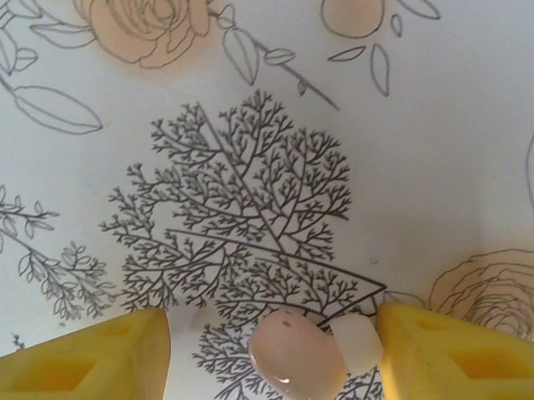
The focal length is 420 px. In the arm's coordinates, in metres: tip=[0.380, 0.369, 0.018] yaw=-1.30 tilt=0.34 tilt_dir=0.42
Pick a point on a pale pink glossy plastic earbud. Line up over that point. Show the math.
Pale pink glossy plastic earbud: at (304, 361)
Spot straight below the gripper: (272, 326)
Offset right in the picture ≈ 0.007 m
Offset up in the picture ≈ -0.003 m
Picture right, in the arm's axes = (cos(yaw), sin(yaw)) = (cos(-1.30), sin(-1.30)) = (0.267, -0.964)
Picture up, in the arm's axes = (-sin(yaw), cos(yaw)) = (0.964, 0.267)
Move = offset right × picture right + offset up × picture up = 0.007 × (0.267, -0.964) + (-0.003) × (0.964, 0.267) = (-0.001, -0.008) m
New position = tip + move = (0.380, 0.369) + (-0.001, -0.008) = (0.379, 0.361) m
Length of the move = √((-0.001)² + (-0.008)²) = 0.008 m
Lined up before moving (within 0.02 m)? 0.008 < 0.02, so yes
